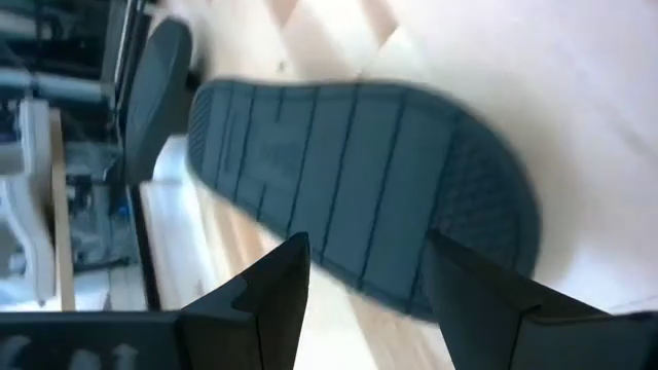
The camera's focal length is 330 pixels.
Input: Tell me how much farther the gripper must advance to line up with the black slide at column 359, row 185.
Output: 5.8 cm in the pointing direction.
